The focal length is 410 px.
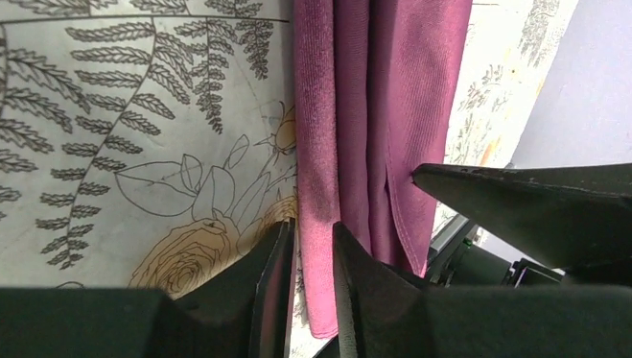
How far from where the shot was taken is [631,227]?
0.132 meters

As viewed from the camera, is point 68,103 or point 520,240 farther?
point 520,240

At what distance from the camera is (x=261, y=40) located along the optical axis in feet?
0.342

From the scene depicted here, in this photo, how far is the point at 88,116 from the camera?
0.250ft

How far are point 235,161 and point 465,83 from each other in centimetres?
20.6

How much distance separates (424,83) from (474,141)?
0.231 meters

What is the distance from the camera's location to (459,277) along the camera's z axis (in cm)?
47.9

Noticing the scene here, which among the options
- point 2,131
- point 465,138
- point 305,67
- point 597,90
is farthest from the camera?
point 597,90

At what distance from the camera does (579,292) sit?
0.035m

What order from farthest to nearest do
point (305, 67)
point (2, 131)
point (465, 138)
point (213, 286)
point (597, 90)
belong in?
point (597, 90), point (465, 138), point (305, 67), point (213, 286), point (2, 131)

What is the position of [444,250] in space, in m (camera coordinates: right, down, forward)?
(0.139, 0.078, 0.449)

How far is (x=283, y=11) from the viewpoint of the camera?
10.6 cm

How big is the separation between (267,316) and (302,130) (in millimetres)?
59

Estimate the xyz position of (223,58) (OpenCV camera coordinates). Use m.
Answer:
(-0.022, -0.028, 0.097)

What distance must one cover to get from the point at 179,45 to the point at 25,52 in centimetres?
2.9

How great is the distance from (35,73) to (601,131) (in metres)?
0.758

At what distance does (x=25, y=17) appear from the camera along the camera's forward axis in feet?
0.203

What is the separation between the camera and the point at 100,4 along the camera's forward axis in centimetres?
7.0

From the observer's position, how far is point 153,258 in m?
0.105

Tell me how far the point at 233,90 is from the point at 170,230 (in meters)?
0.039

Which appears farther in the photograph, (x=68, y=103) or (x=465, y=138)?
(x=465, y=138)

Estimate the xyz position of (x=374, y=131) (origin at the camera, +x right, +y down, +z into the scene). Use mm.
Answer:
(20, -16, 144)

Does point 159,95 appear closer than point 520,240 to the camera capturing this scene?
Yes
